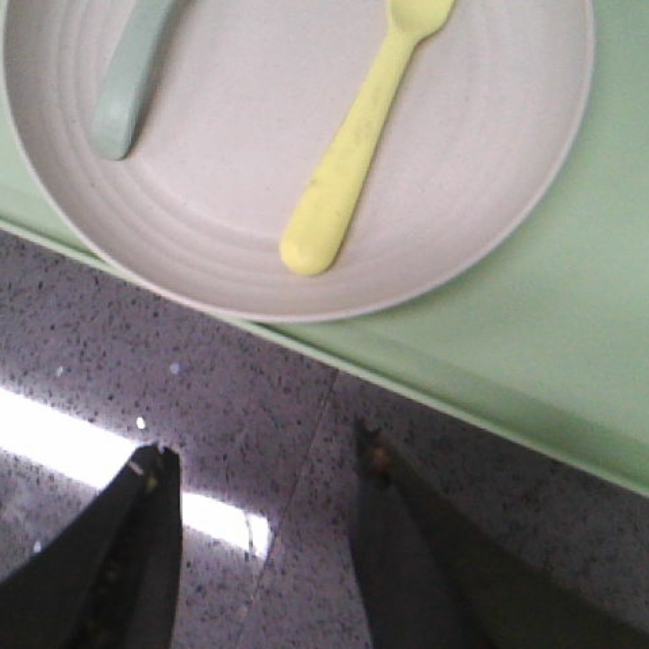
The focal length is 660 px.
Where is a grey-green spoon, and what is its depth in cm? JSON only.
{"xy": [129, 81], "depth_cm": 27.1}
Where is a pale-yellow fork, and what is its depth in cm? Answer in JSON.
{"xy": [363, 135], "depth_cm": 26.8}
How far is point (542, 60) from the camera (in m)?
0.264
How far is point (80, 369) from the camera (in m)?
0.272
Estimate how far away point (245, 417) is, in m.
0.265
